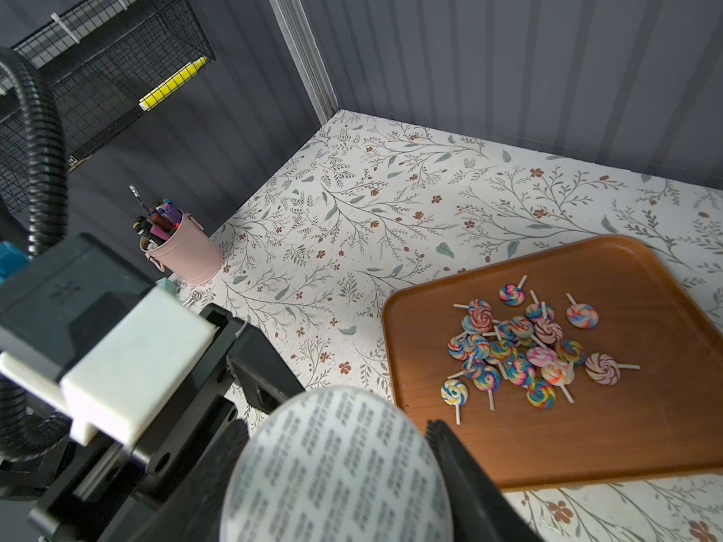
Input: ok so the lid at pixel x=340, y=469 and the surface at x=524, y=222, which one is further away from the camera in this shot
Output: The surface at x=524, y=222
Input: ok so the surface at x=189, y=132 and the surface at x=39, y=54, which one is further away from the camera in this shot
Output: The surface at x=189, y=132
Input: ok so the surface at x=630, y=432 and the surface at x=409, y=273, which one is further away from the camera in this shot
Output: The surface at x=409, y=273
